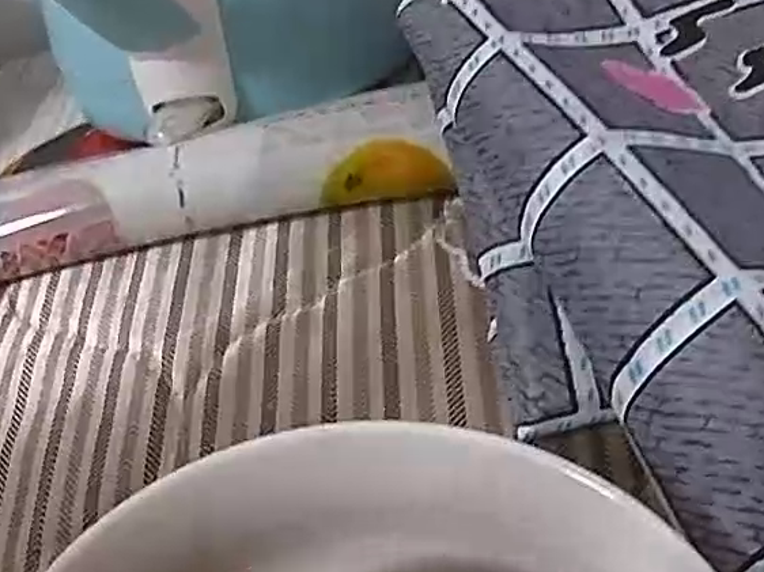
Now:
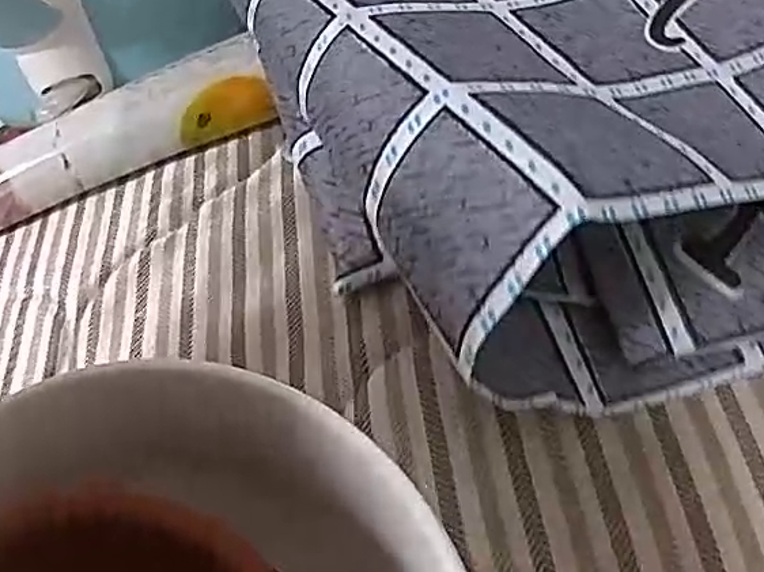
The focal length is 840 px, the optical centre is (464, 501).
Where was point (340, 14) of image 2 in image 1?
[591, 134]
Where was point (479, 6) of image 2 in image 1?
[719, 146]
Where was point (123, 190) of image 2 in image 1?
[240, 241]
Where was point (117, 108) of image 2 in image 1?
[254, 147]
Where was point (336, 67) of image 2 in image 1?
[589, 203]
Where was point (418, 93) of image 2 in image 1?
[701, 273]
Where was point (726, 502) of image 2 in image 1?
out of view
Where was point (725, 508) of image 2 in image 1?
out of view
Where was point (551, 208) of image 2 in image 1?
out of view
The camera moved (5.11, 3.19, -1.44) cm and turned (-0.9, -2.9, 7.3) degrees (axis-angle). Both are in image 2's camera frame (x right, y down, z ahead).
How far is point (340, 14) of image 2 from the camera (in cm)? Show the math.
In image 1: (591, 134)
Lens distortion: too large to triangulate
Depth ≈ 16.5 cm
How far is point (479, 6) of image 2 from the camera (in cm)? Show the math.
In image 1: (719, 146)
Lens distortion: too large to triangulate
Depth ≈ 17.9 cm
